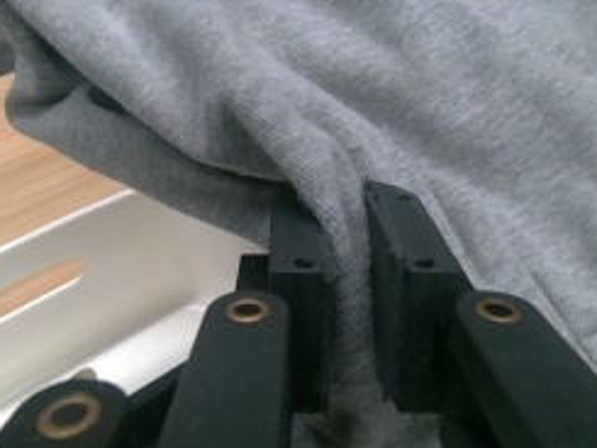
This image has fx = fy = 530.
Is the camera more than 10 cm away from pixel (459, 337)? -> No.
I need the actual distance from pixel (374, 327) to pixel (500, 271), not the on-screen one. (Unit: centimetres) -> 5.7 cm.
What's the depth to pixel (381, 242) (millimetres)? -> 93 mm.
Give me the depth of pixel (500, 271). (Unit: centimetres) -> 14.0 cm.
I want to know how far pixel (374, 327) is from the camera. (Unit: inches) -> 3.9 in.
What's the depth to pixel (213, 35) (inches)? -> 4.3 in.
